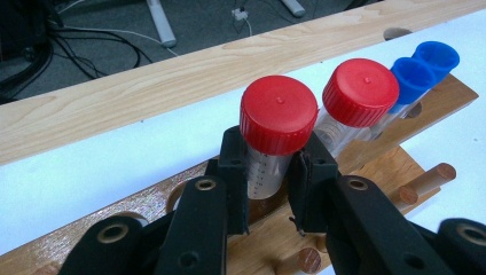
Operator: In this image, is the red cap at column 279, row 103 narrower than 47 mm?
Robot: Yes
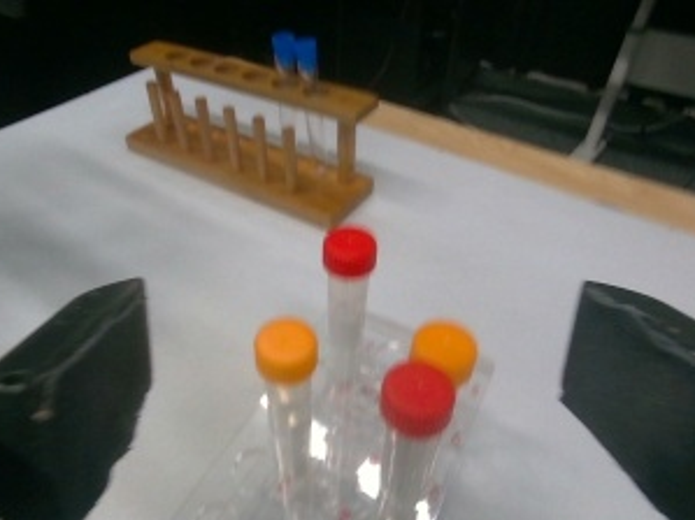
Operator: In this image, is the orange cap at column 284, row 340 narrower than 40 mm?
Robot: Yes
